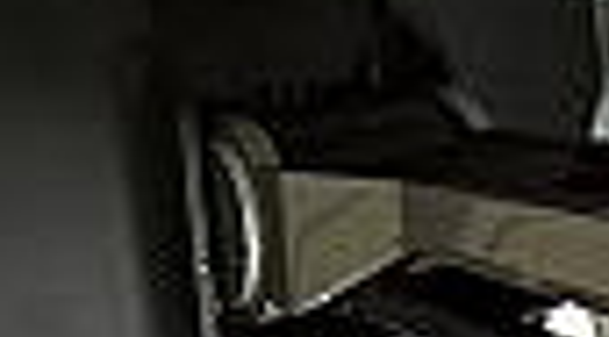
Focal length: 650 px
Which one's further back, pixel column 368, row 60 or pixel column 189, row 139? Pixel column 368, row 60.
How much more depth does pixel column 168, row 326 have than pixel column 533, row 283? 16.3 cm.
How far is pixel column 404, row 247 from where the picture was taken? 28.4 cm.
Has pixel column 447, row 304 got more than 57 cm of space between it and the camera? No.
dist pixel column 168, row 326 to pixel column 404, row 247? 18.2 cm.
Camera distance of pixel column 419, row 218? 27.2 cm.
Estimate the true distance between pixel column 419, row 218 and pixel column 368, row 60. 26.9 cm.
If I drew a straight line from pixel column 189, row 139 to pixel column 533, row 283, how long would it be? 21.1 cm.
